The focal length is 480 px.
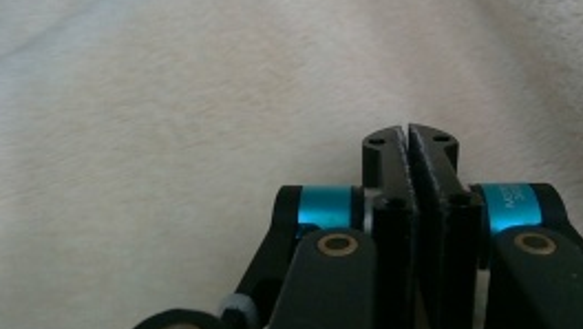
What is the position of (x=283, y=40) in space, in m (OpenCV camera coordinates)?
(-0.002, -0.043, 0.169)

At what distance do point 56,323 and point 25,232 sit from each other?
1.13 inches

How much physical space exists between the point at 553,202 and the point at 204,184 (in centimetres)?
9.4

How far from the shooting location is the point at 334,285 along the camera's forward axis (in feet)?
0.207

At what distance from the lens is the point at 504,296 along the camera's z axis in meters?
0.065

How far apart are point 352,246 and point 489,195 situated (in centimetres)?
2.9

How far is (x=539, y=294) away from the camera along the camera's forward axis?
0.058m

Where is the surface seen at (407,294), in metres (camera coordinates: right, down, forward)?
(0.020, 0.023, 0.082)

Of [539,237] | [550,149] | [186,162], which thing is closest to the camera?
[539,237]

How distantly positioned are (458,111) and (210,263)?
0.086 metres

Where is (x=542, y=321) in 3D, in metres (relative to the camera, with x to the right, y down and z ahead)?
(0.030, 0.019, 0.054)

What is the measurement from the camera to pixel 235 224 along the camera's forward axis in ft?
0.431

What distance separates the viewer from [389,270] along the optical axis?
81mm

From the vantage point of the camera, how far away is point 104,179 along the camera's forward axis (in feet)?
0.475

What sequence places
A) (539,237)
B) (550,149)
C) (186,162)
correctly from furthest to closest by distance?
(186,162)
(550,149)
(539,237)

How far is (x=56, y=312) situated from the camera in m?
0.125

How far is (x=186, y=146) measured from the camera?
0.152 metres

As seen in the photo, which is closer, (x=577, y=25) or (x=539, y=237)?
(x=539, y=237)

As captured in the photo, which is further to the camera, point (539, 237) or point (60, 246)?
point (60, 246)

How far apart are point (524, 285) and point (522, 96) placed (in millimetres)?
99

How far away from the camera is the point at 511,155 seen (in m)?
0.131

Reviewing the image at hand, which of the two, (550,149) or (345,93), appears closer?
(550,149)

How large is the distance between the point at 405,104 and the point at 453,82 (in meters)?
0.019
